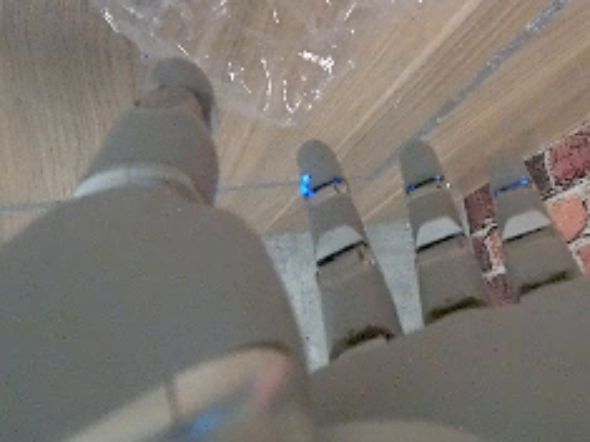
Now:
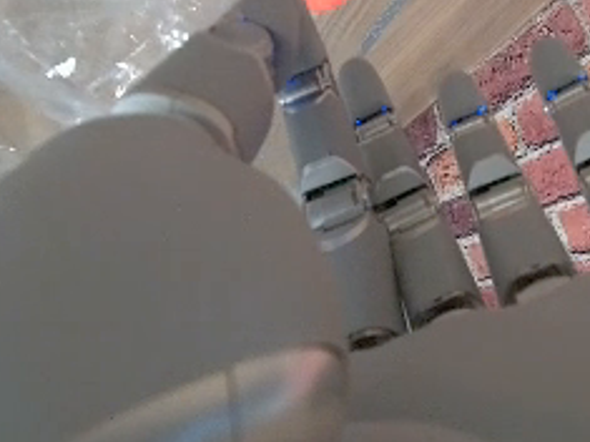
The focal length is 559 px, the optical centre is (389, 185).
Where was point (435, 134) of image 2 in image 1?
[500, 205]
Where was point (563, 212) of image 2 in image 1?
out of view
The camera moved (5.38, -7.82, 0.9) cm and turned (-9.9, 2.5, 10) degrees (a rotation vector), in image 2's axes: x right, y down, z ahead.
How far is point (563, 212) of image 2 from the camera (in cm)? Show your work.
In image 1: out of view, so can't triangulate
Estimated depth ~ 71.3 cm
